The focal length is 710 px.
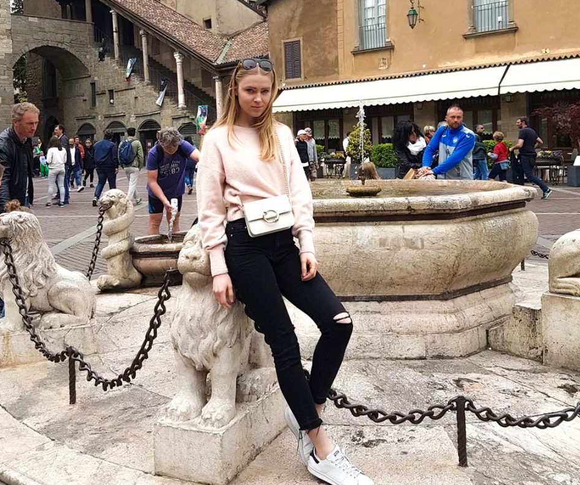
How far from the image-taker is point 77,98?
3978cm

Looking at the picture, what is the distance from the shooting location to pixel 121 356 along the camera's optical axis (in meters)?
5.04

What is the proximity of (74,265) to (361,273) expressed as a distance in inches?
213

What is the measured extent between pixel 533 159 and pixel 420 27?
10.7 meters

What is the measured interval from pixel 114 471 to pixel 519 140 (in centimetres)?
1483

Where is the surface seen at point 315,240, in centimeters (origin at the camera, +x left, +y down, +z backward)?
(-17, -1, -465)

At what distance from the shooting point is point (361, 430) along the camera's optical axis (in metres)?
3.62

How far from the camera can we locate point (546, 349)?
4.48m

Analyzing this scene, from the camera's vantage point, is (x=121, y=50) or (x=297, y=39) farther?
(x=121, y=50)

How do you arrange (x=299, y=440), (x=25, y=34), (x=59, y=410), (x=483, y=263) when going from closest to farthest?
(x=299, y=440) < (x=59, y=410) < (x=483, y=263) < (x=25, y=34)

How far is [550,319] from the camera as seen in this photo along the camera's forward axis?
14.5 feet

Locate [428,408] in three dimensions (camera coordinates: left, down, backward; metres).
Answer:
(-0.62, 0.74, -3.14)

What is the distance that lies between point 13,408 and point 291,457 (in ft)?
5.81

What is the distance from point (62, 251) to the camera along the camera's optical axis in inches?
401

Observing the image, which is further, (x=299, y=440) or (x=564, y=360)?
(x=564, y=360)

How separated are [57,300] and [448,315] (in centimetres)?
271

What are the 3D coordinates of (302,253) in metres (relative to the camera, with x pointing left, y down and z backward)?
(-0.05, 0.05, -2.94)

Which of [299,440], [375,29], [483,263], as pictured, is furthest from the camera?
[375,29]

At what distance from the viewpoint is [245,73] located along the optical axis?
116 inches

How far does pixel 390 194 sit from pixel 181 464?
4.46 metres

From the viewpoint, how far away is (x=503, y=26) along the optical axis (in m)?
23.8

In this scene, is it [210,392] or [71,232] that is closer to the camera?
[210,392]

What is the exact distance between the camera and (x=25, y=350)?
487cm
